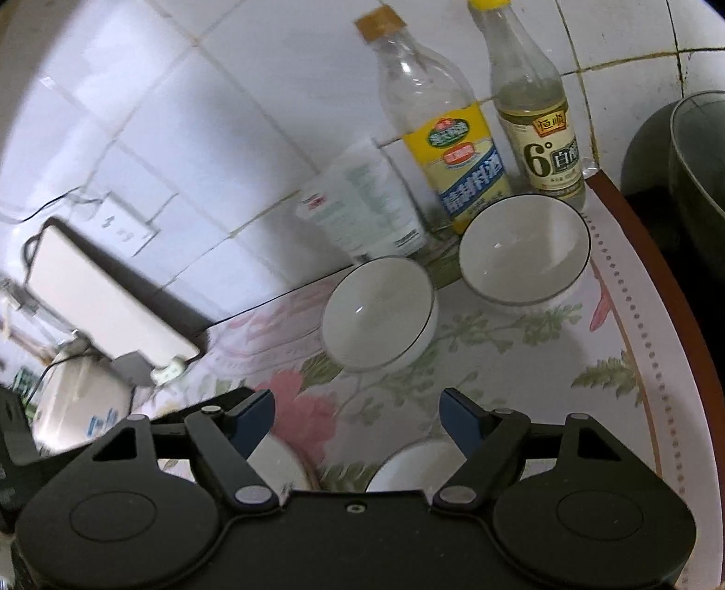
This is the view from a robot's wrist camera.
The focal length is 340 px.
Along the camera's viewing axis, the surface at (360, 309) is 36.2 centimeters out.
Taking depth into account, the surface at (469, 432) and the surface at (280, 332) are 40.4 centimeters apart.
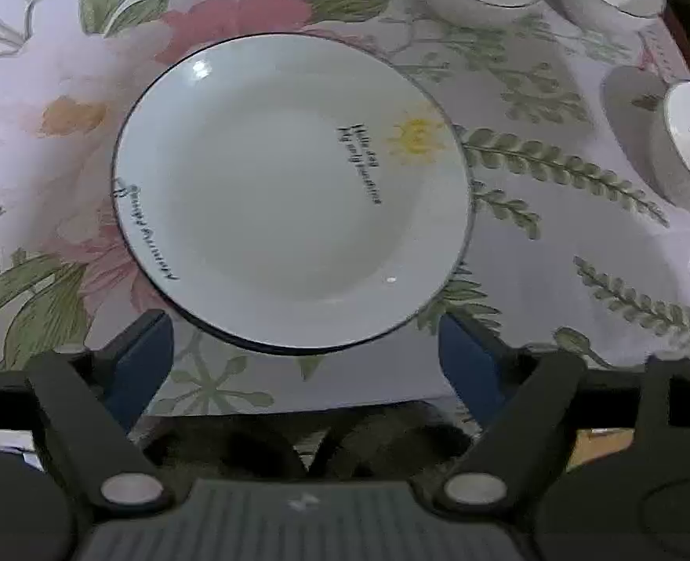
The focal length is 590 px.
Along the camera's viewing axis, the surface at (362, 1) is 44.1 centimeters out.
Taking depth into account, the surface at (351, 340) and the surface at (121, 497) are 23.0 centimeters apart.
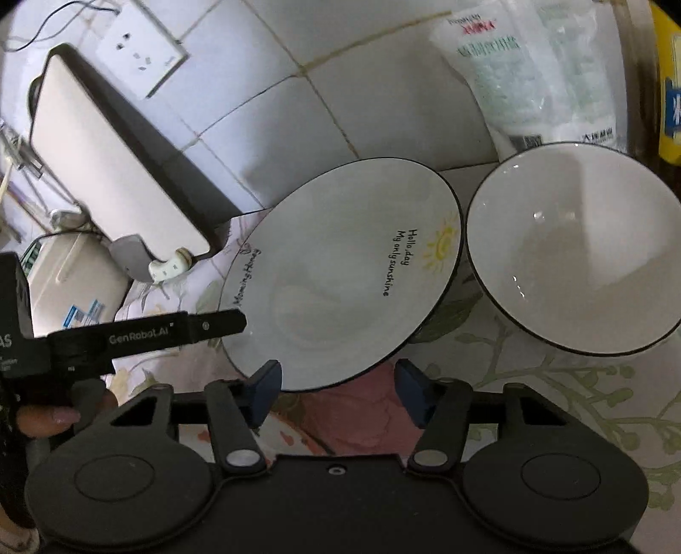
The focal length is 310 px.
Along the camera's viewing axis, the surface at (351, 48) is 18.4 centimeters out.
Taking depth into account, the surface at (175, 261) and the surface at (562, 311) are 43.2 centimeters apart.
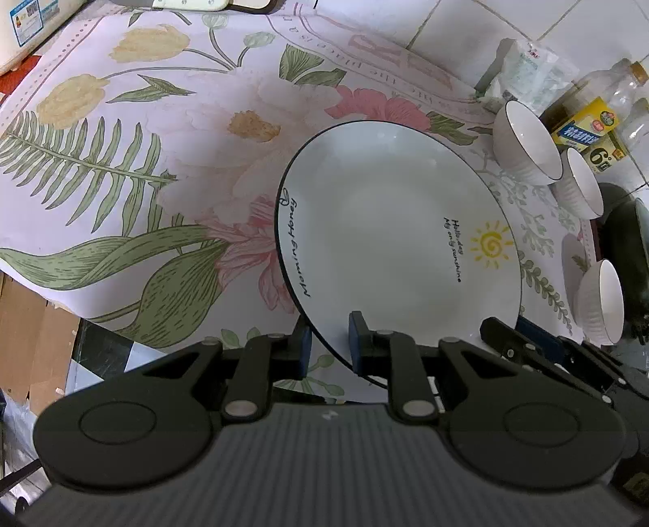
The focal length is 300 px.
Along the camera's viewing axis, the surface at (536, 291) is 29.3 centimeters out.
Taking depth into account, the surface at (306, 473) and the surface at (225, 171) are 22.4 centimeters apart.
